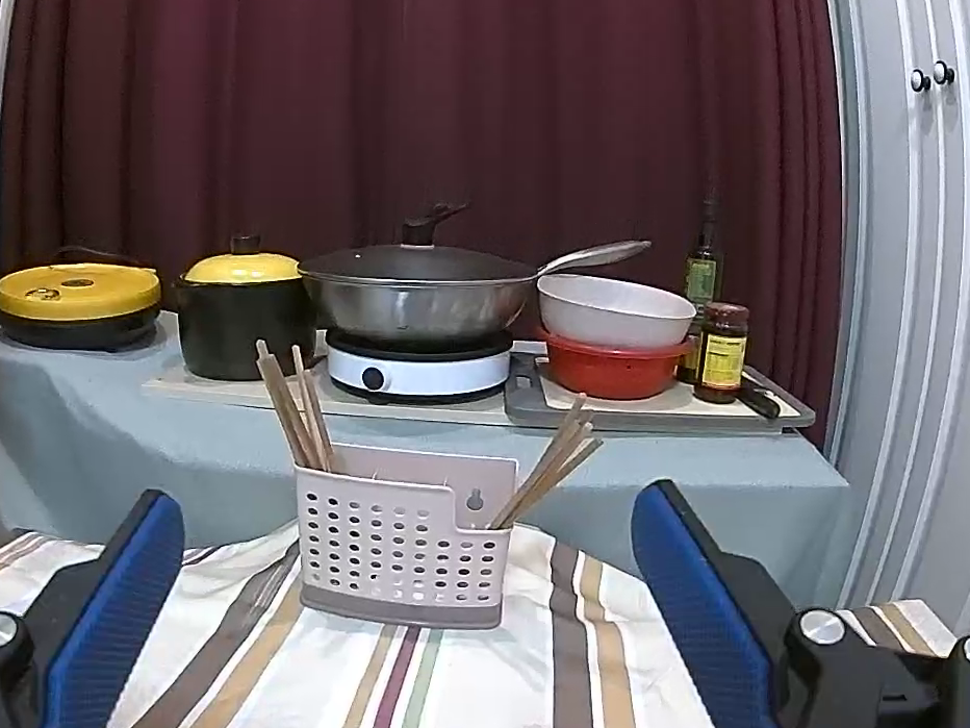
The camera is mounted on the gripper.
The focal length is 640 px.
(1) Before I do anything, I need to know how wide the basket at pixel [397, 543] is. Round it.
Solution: 18 cm.
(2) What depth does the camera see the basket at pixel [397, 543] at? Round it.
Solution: 51 cm.
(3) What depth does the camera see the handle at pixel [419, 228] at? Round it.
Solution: 85 cm.
